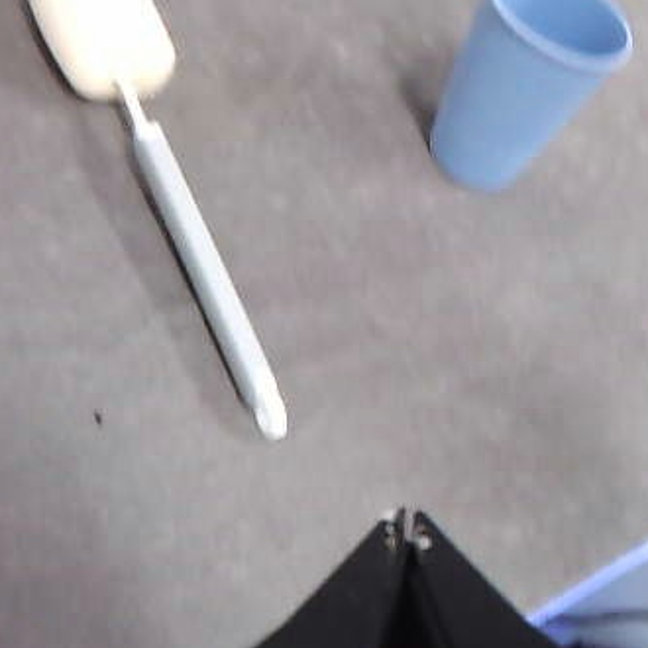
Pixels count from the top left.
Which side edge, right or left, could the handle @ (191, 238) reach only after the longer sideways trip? right
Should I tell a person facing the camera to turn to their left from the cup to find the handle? no
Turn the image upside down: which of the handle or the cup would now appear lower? the cup
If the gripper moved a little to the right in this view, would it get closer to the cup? yes
